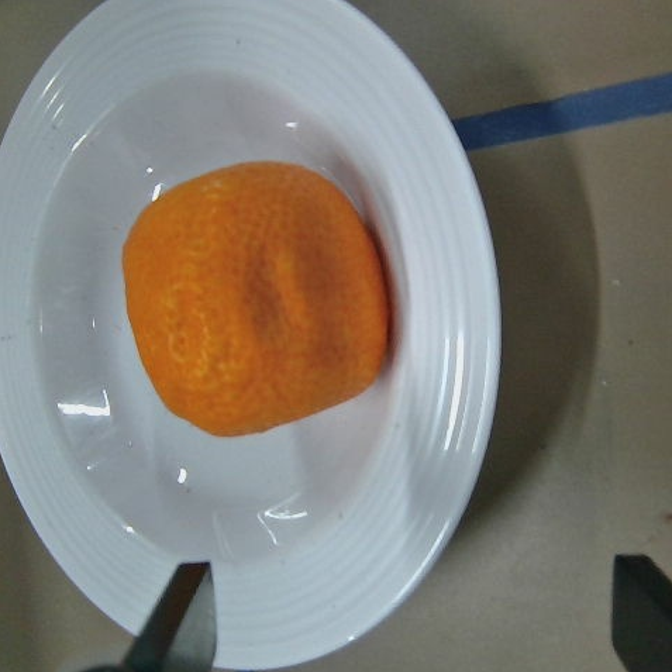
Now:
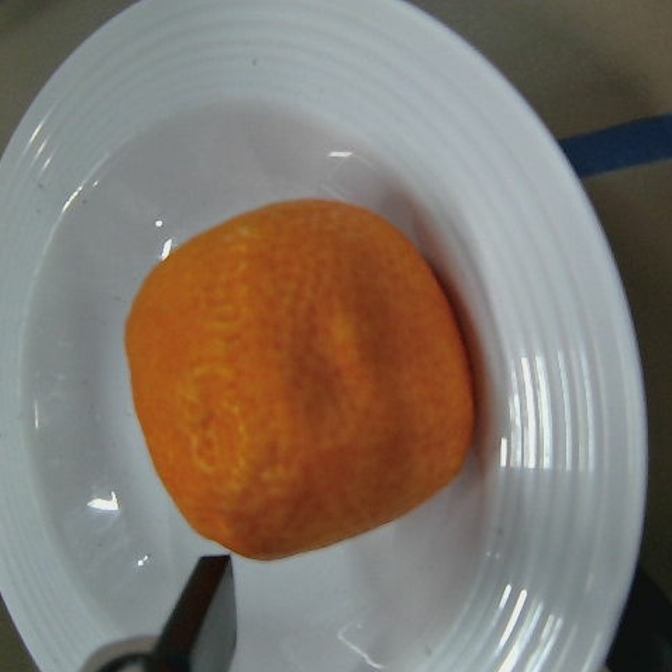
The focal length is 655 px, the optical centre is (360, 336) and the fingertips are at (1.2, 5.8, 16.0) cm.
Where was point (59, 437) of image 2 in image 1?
[61, 341]
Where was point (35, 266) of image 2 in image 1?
[47, 196]
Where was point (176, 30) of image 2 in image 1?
[175, 8]
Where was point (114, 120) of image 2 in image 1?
[119, 77]
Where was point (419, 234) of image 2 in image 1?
[357, 193]
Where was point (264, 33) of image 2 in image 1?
[247, 19]
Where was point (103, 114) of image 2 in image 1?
[109, 72]
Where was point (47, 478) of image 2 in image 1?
[48, 375]
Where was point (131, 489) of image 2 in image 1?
[120, 388]
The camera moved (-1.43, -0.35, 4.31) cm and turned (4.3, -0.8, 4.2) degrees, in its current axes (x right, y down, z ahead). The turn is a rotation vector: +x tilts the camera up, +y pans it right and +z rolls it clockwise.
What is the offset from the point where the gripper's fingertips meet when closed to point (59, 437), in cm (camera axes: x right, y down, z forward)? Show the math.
In image 1: (61, 341)
Lens distortion: small
With the camera's turn undone = (61, 341) rotated by (-4.3, 0.8, -4.2) degrees = (74, 412)
Parallax in y = 412 - 437 = -25 px
Pixels from centre = 412 - 336 = 76 px
Depth = (focal length · move down - pixels from centre · move ahead) / parallax = (655 · (-0.35) - 76 · 4.31) / (-25) = (-229.25 - 327.56) / (-25) = -556.81 / (-25) = 22.3 cm
Right of the camera = (x - centre x) · depth / focal length = (59 - 360) · 22.3 / 655 = -10.2 cm
Down from the camera = (y - centre y) · depth / focal length = (437 - 336) · 22.3 / 655 = 3.4 cm
Offset = (right, down, depth) - fingertips = (-10.2, 3.4, 22.3) - (1.2, 5.8, 16.0) = (-11.4, -2.4, 6.3) cm
Would the fingertips close on that exact spot? no
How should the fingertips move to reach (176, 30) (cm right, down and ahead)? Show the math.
In image 1: (175, 8)
Lens distortion: small
With the camera's turn undone = (175, 8) rotated by (-4.3, 0.8, -4.2) degrees = (170, 82)
Parallax in y = 82 - 30 = 52 px
Pixels from centre = 82 - 336 = -254 px
Depth = (focal length · move down - pixels from centre · move ahead) / parallax = (655 · (-0.35) - (-254) · 4.31) / 52 = (-229.25 - (-1094.74)) / 52 = 865.49 / 52 = 16.6 cm
Right of the camera = (x - centre x) · depth / focal length = (176 - 360) · 16.6 / 655 = -4.7 cm
Down from the camera = (y - centre y) · depth / focal length = (30 - 336) · 16.6 / 655 = -7.8 cm
Offset = (right, down, depth) - fingertips = (-4.7, -7.8, 16.6) - (1.2, 5.8, 16.0) = (-5.9, -13.6, 0.6) cm
Would the fingertips close on that exact spot? no
